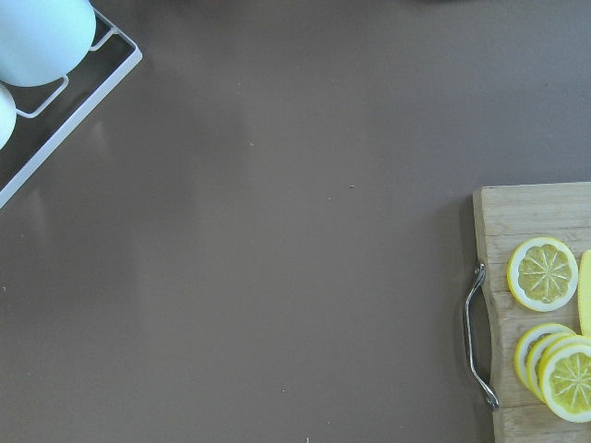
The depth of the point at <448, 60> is 375 mm.
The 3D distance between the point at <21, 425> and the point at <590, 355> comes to 435 mm.
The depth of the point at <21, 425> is 325 mm.
